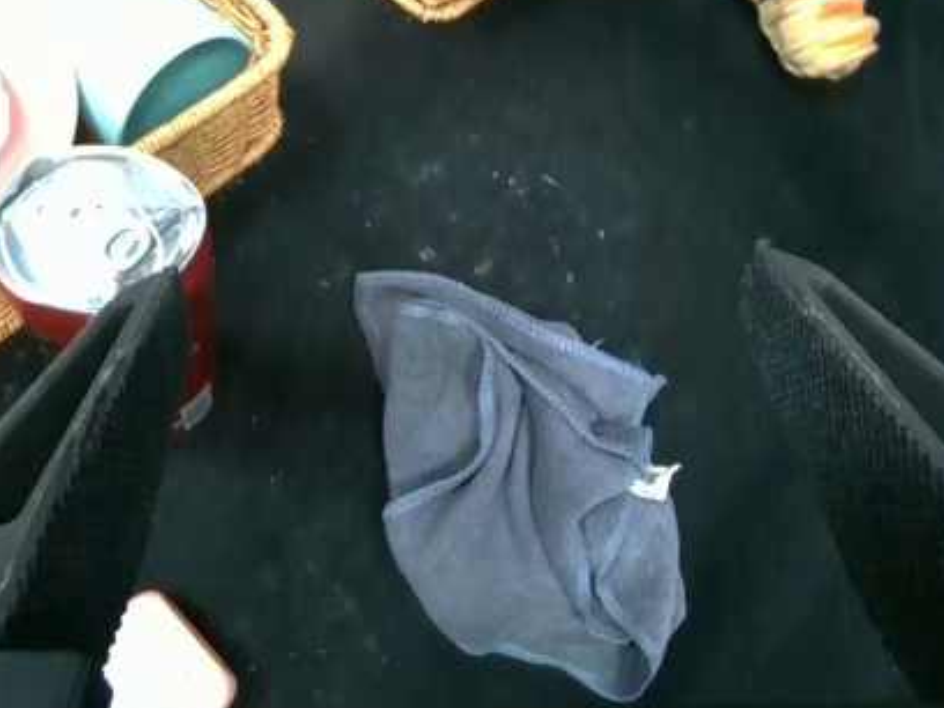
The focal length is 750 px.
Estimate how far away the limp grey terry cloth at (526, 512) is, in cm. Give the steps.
True size: about 15.3 cm
Endpoints: (506, 306), (541, 663)
Size in pixels = sqrt((541 - 506)^2 + (663 - 306)^2) = 359 px
Depth = focal length * true size / size in pixels = 750 * 15.3 / 359 = 32.0 cm
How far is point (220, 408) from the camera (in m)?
0.33
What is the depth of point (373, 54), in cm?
42.3
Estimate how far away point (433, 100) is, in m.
0.42
